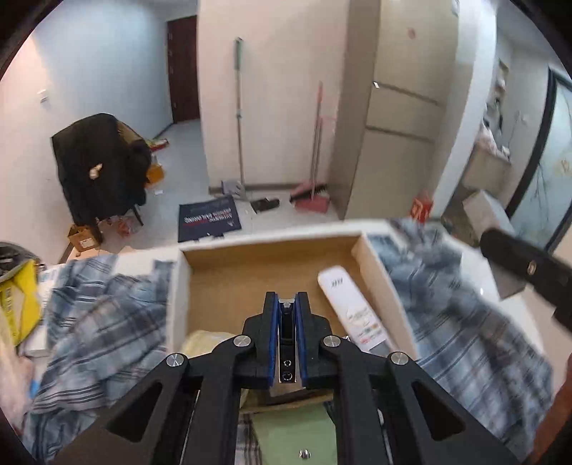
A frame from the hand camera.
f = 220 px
[request] Of the two, the white remote @ (x=352, y=308) and the pale yellow roll @ (x=207, y=340), which one is farther back?
[reply] The white remote.
[request] Of the two, the fridge @ (x=400, y=107) and the open cardboard box @ (x=272, y=258), which one is farther back?
[reply] The fridge.
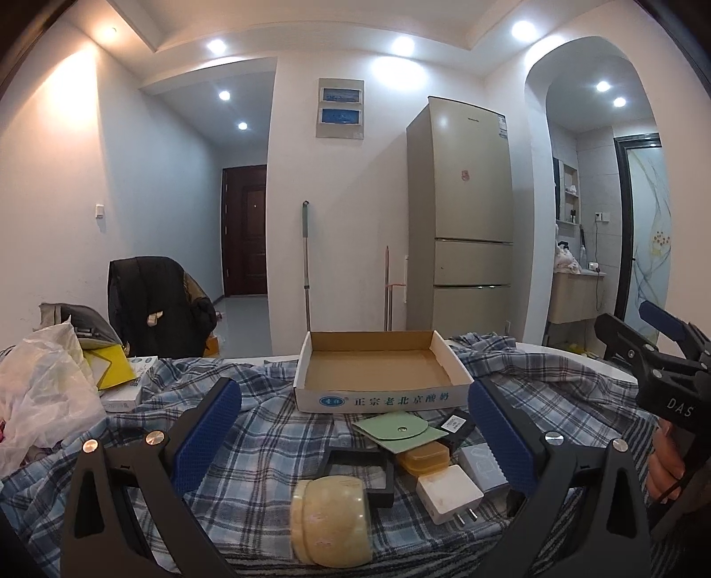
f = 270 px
[request] Of the two, the amber case @ (x=422, y=458) and the spot at (x=252, y=322), which one is farther back?
[reply] The spot at (x=252, y=322).
